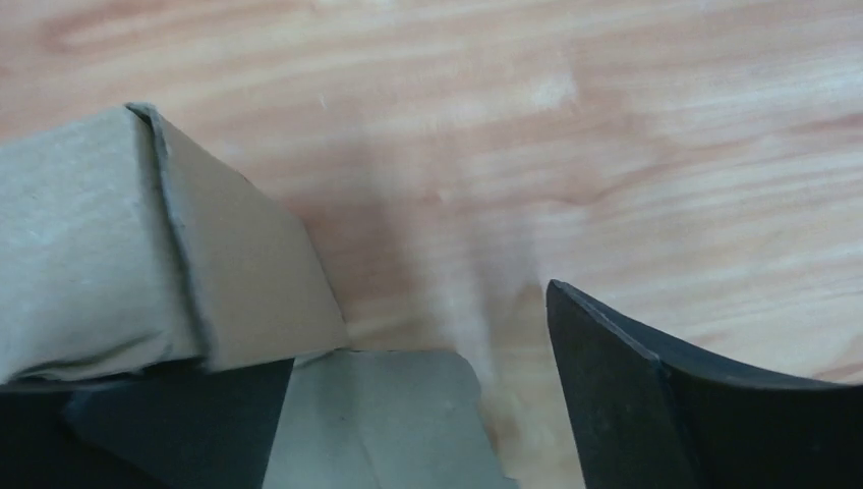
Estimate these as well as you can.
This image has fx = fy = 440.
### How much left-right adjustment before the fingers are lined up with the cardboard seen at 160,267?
left: 3.7 cm

